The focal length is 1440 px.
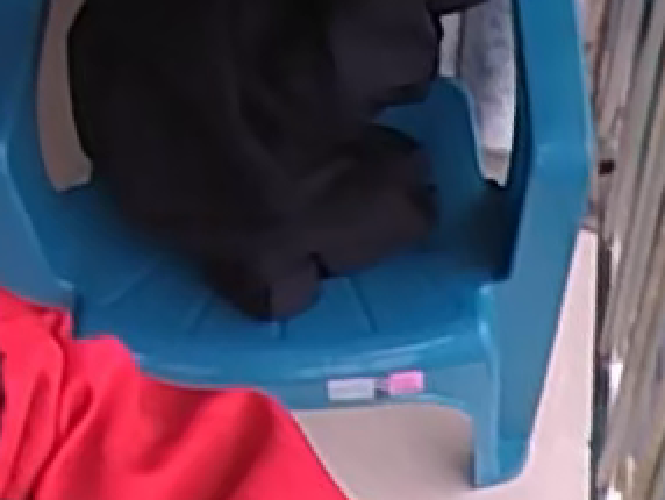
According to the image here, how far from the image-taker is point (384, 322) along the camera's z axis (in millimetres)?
1213

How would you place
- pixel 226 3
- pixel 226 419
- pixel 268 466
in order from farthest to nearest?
pixel 226 3 > pixel 226 419 > pixel 268 466

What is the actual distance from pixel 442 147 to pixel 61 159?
33.8cm

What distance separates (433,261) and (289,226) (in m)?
0.13

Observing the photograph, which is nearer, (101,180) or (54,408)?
(54,408)

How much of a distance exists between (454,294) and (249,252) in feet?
0.58

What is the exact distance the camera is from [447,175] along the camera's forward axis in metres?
1.27

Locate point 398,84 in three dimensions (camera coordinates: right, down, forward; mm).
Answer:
(53, -132, 1145)

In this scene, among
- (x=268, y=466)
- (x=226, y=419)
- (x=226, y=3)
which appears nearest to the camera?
(x=268, y=466)

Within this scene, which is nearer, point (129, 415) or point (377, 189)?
point (129, 415)

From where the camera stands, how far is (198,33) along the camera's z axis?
3.787ft

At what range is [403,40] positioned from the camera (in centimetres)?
114.2

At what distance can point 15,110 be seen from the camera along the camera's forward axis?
121.0 cm

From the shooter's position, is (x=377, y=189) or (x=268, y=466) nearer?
(x=268, y=466)

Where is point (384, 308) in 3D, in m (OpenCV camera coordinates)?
(0.044, 0.049, 1.218)

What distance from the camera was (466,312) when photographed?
120.8 cm

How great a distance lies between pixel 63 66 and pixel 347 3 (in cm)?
26.7

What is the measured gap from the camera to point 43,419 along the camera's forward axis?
395 mm

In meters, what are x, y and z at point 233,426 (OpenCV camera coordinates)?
(-0.028, 0.049, 0.405)

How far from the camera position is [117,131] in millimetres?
1210

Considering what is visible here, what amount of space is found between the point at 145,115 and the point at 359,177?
0.19 metres

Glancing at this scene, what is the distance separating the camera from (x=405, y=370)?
1.21 metres

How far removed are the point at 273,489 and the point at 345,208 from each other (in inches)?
33.66
